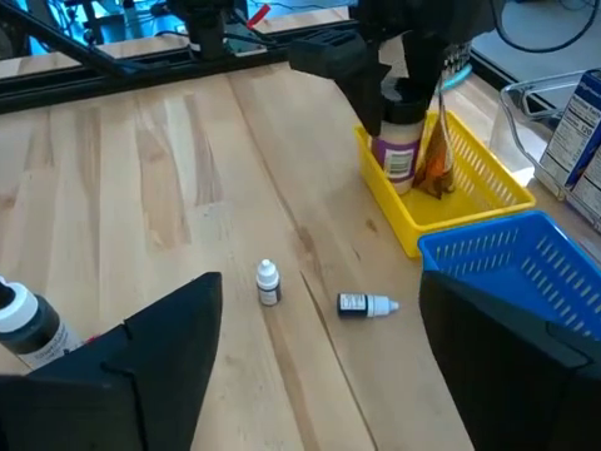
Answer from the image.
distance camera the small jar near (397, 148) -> 37.6 centimetres
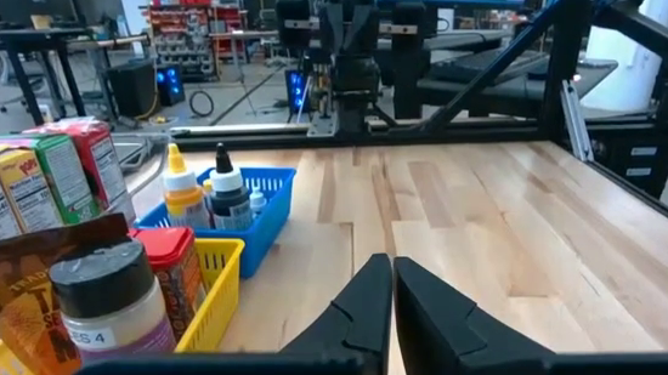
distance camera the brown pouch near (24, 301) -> 22.5 centimetres
